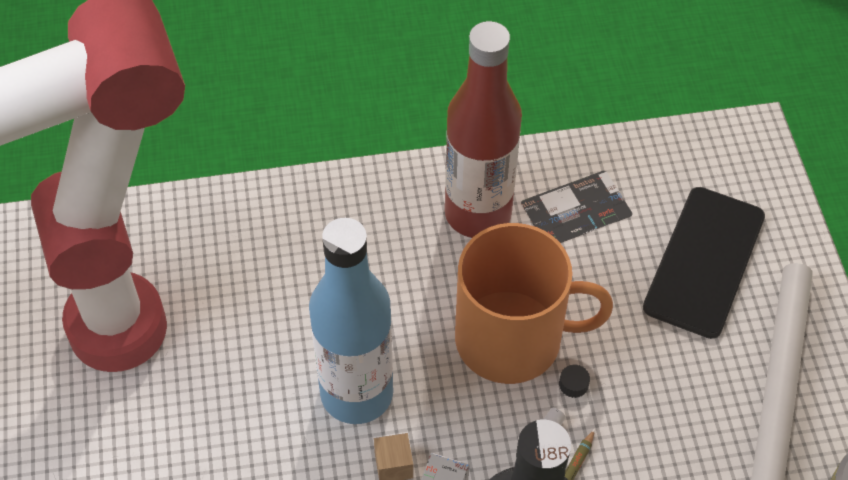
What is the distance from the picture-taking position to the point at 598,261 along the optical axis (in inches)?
47.61

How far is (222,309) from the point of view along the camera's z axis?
1181 millimetres

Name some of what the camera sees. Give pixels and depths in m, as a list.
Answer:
- cube (393, 457): 1.079 m
- phone (704, 262): 1.199 m

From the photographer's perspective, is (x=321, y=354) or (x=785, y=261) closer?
(x=321, y=354)

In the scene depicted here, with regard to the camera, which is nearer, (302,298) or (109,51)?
(109,51)

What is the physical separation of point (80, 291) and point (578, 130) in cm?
48.1

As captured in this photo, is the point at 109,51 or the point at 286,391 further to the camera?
the point at 286,391

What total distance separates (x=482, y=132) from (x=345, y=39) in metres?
1.305

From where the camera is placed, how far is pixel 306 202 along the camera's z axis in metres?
1.242

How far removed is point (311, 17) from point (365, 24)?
0.310 feet

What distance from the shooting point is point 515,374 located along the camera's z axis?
113.0cm

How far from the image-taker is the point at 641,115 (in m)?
2.280

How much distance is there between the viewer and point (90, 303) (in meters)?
1.086

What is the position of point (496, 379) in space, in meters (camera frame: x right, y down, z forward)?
(0.059, 0.114, 1.140)

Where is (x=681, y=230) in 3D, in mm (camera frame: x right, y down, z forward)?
(225, -8, 1217)

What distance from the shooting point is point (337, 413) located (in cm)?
111.5

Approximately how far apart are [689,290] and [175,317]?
1.430ft

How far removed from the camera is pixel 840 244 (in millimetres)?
2144
